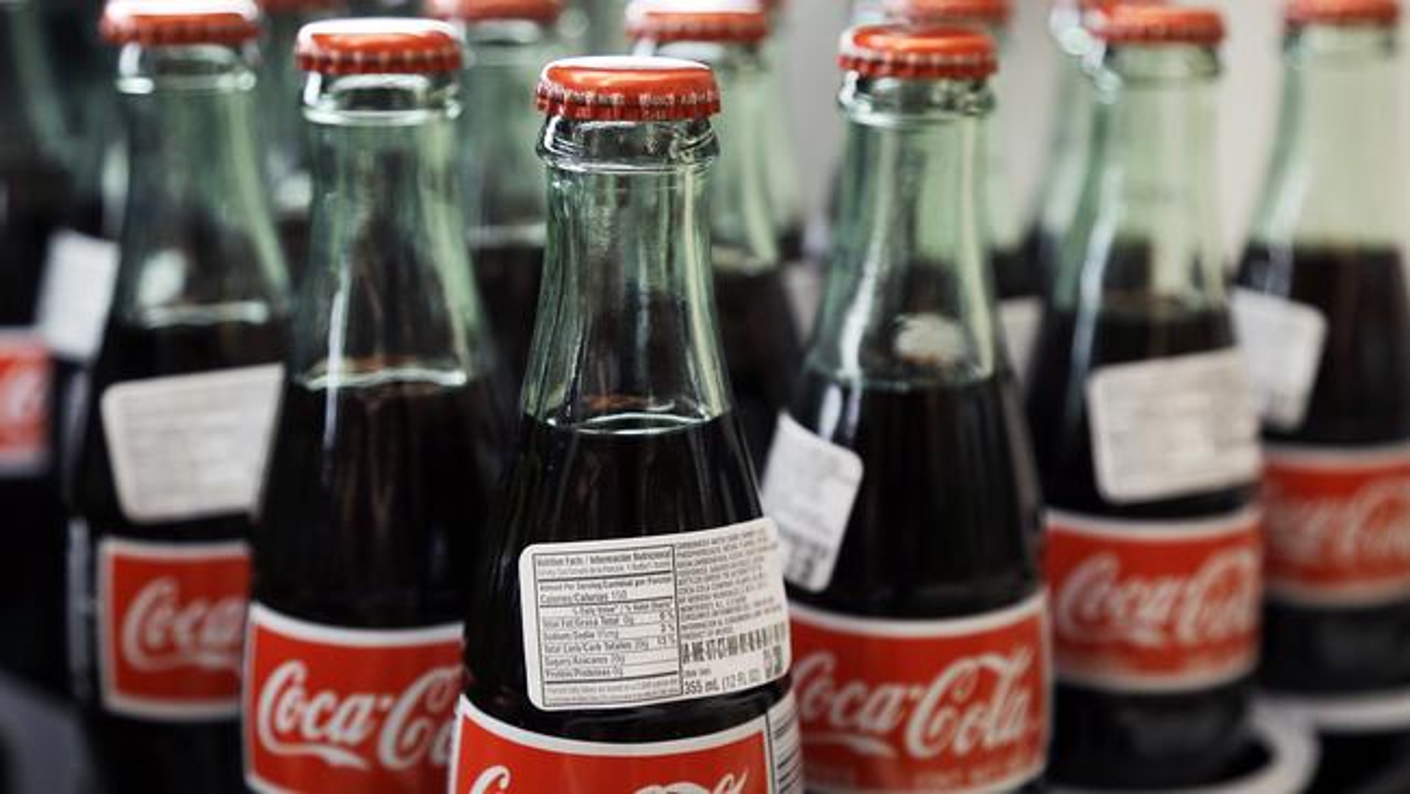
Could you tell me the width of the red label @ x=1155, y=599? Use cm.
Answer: 4.9
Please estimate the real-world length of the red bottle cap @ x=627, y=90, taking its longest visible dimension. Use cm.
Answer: 3.2
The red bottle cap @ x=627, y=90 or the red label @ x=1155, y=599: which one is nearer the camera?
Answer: red bottle cap
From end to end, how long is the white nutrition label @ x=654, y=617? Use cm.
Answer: 4.8
